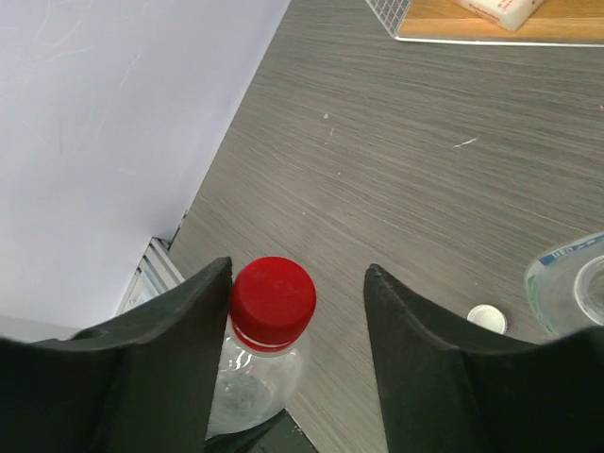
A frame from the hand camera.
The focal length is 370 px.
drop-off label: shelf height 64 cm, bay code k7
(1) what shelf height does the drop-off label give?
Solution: the label gives a shelf height of 64 cm.
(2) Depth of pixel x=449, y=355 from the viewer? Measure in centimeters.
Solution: I'd estimate 6.2 cm.
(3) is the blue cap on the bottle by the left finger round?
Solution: it's round, but red, not blue
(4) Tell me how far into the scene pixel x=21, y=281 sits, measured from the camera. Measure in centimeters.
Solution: It's about 64.9 cm away.
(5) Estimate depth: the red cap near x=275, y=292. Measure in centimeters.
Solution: 13.1 cm or so.
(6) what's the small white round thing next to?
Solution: it's next to the clear container on the right.
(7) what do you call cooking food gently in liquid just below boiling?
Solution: simmering
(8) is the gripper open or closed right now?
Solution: it's open
